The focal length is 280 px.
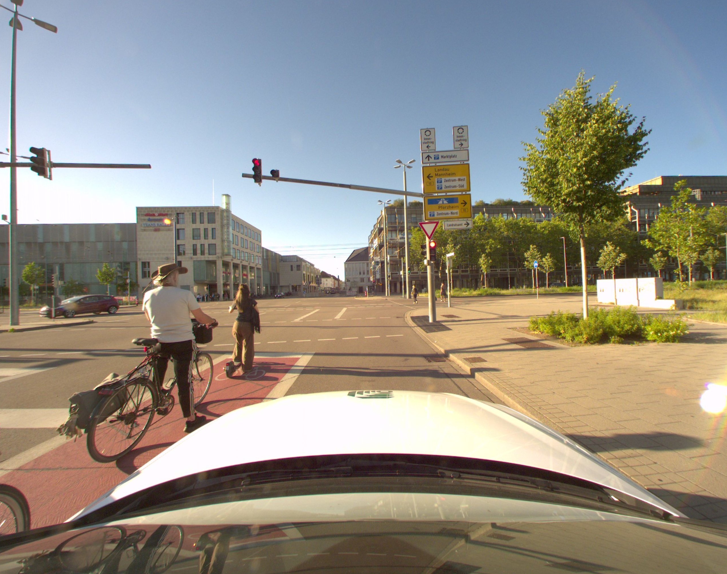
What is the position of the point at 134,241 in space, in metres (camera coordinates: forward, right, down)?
(60.87, -49.98, -9.77)

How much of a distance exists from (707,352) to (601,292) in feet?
45.0

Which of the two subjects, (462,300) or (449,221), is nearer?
(449,221)

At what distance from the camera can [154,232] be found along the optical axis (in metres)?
61.0

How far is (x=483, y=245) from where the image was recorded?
182 ft

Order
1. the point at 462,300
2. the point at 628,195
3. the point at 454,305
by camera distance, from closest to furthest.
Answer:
the point at 628,195 < the point at 454,305 < the point at 462,300

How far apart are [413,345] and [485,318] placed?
5.81 metres

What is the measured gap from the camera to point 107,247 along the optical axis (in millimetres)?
60571

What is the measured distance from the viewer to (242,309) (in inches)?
200

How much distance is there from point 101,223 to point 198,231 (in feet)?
66.2

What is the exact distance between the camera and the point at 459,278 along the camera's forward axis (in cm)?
6677

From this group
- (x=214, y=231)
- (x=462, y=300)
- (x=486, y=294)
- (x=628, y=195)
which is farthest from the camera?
(x=214, y=231)

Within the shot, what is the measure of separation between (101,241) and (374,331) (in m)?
77.3

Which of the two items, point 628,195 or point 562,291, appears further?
point 562,291

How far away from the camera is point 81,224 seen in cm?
6010

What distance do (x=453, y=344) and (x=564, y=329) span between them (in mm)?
2653

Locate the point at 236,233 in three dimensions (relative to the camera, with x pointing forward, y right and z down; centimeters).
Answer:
(7073, -3237, -1347)

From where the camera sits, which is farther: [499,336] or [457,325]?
[457,325]

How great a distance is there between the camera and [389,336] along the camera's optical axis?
8330 millimetres

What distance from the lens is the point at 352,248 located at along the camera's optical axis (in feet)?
123

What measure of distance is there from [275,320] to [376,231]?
59.0m

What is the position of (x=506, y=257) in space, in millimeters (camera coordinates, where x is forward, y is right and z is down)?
(57157, 29862, -6114)

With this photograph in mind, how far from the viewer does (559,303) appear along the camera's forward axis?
16.9m
